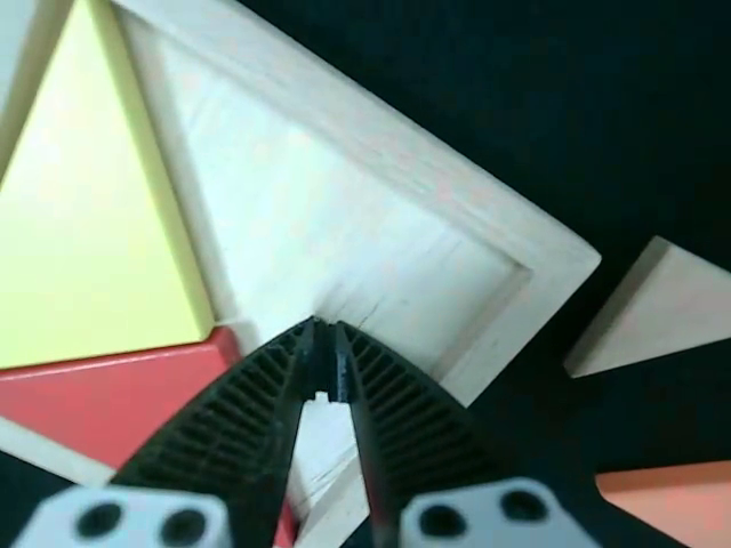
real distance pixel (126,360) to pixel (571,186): 4 in
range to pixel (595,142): 4 in
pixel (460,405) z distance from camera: 4 in
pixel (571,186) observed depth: 4 in
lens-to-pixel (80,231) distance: 5 in
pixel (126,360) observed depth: 5 in
